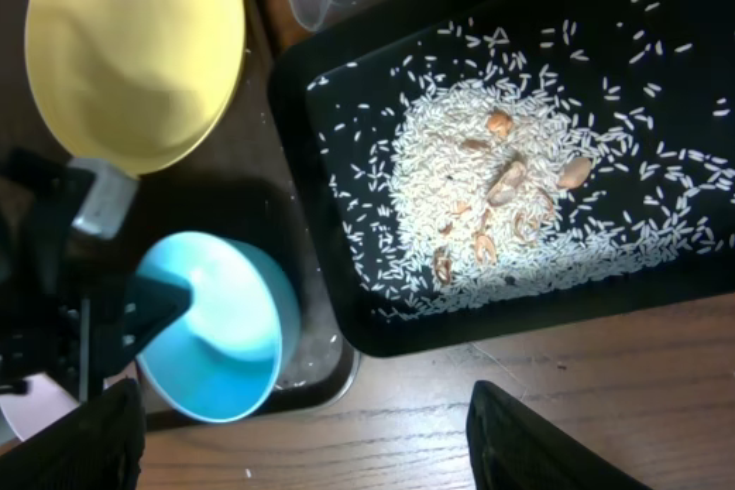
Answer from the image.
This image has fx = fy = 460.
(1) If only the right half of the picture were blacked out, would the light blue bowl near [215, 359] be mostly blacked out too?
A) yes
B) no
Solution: B
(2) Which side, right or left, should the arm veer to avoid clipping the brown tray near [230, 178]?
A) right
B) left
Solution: A
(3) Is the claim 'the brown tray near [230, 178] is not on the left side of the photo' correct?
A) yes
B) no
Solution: B
